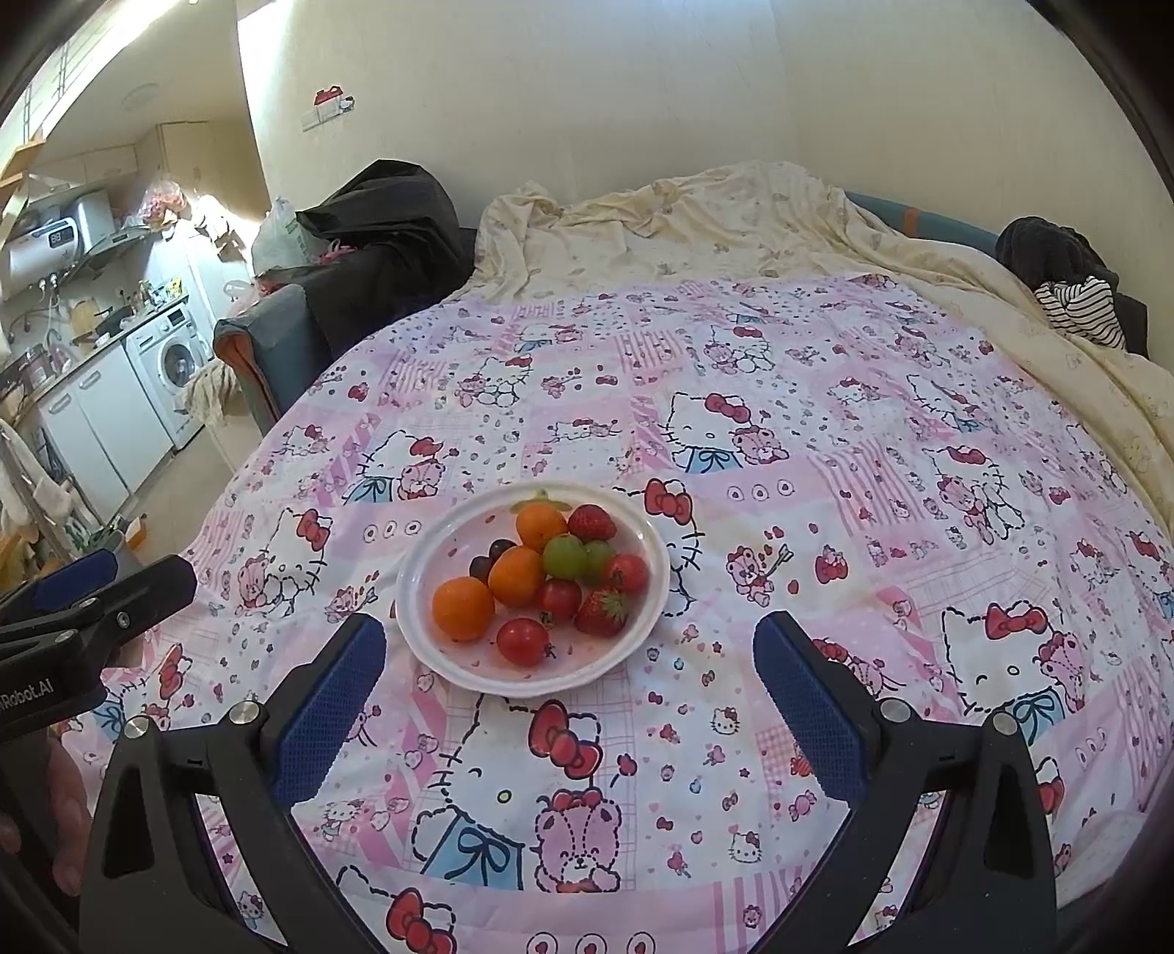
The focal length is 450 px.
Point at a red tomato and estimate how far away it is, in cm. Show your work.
Position in the image: (523, 641)
Endpoints: (496, 635), (546, 647)
Size in pixels = √((546 - 496)² + (647 - 635)²) = 51 px
Physical size ≈ 3.4 cm
Depth = focal length × physical size / size in pixels = 450 × 3.4 / 51 = 30.0 cm
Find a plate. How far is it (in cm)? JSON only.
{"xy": [442, 551], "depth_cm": 36.0}
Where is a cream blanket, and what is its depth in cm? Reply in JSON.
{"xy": [743, 220], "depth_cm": 113.7}
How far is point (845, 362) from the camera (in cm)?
49.7
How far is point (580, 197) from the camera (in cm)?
138.4
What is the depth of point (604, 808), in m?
0.19
